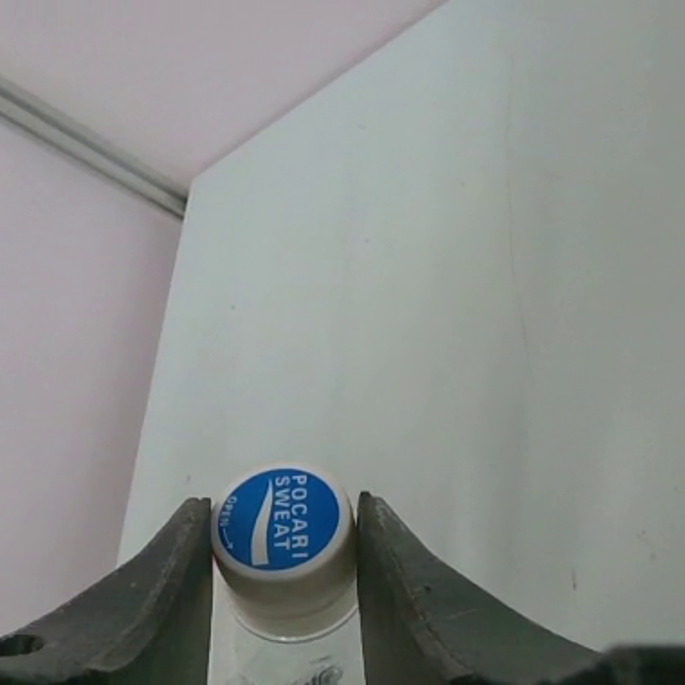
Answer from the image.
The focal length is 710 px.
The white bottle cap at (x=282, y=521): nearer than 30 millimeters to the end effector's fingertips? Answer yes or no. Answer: Yes.
